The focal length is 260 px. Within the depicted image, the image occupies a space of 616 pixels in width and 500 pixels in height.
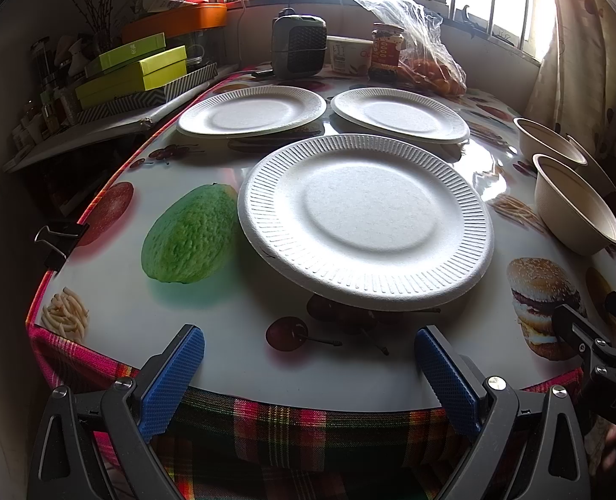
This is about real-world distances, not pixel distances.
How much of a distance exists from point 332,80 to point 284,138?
289mm

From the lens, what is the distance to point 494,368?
98 millimetres

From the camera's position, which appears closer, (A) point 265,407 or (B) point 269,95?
(A) point 265,407

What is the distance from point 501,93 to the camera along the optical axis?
1.882 feet

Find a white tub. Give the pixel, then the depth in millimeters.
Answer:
(347,54), 441 millimeters

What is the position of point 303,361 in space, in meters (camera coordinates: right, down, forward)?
(-0.002, 0.049, 0.108)

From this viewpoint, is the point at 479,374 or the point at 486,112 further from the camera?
the point at 486,112

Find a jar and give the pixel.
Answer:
(388, 52)

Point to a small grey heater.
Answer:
[298, 46]

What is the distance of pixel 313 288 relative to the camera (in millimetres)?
117

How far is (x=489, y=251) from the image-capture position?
13.1cm

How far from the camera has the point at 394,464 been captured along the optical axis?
0.269 feet

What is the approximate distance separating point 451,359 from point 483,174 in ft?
0.73

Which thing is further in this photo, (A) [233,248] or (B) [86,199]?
(B) [86,199]

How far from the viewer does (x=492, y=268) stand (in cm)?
13.9

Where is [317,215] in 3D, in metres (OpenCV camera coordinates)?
(0.006, -0.022, 0.164)

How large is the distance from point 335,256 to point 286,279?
0.03 meters

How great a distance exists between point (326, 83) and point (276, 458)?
0.51 metres

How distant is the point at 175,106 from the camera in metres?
0.40

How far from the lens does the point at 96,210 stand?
17.8 cm
